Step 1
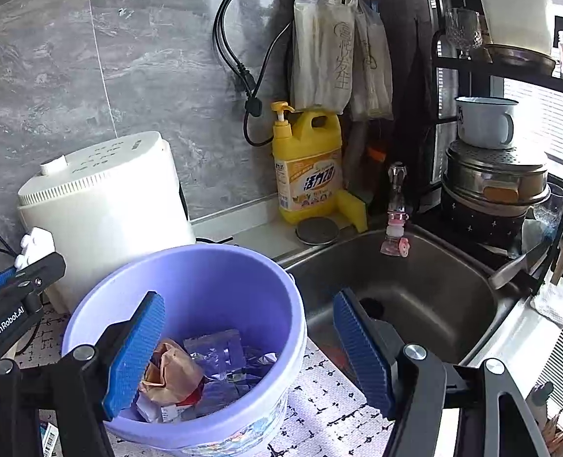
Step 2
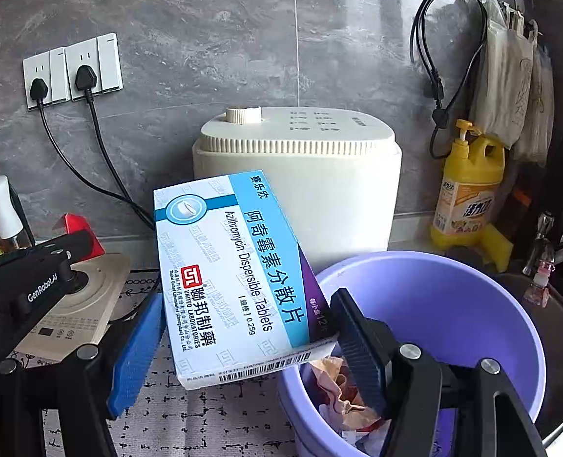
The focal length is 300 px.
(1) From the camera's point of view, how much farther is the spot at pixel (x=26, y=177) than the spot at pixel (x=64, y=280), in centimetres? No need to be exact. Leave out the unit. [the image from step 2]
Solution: 29
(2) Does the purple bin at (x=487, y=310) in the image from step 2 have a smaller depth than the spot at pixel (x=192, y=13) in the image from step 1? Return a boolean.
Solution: True
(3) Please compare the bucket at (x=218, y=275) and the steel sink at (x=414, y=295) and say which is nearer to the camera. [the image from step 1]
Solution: bucket
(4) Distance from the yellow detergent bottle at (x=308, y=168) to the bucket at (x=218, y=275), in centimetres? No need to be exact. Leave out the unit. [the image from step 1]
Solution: 33
